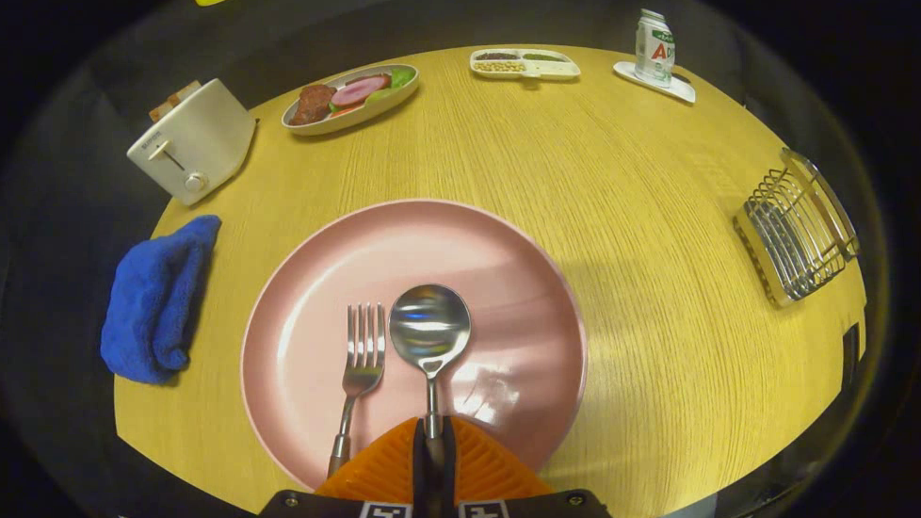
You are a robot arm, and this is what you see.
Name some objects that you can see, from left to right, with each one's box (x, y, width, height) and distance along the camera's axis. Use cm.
- pink plate: [241, 200, 346, 289]; 16.0 cm
- oval food plate: [282, 64, 138, 72]; 27.8 cm
- silver fork: [327, 302, 59, 175]; 18.8 cm

